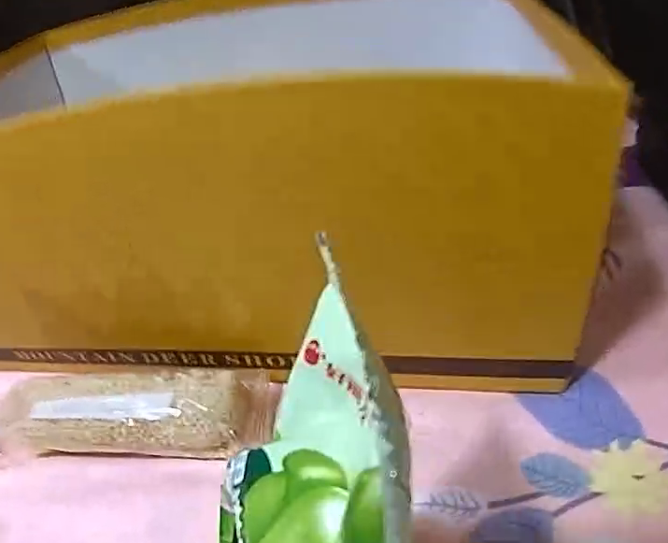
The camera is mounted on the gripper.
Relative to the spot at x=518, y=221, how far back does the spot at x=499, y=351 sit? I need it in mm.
Compared with the spot at x=518, y=221, the spot at x=499, y=351 is farther from the lens by 34 millimetres.
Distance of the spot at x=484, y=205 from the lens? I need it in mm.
Seen from the camera, the spot at x=484, y=205 lies at a depth of 158 millimetres.
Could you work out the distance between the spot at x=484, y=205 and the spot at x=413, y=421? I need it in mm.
From the spot at x=484, y=205 to the spot at x=413, y=421 it is 84 millimetres.
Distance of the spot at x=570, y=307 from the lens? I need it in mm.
The distance from the camera to the spot at x=570, y=307 is 176 millimetres.
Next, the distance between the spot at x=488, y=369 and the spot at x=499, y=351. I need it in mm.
Measured in 3D, the distance from the spot at x=488, y=369 to the spot at x=499, y=351 is 9 millimetres.
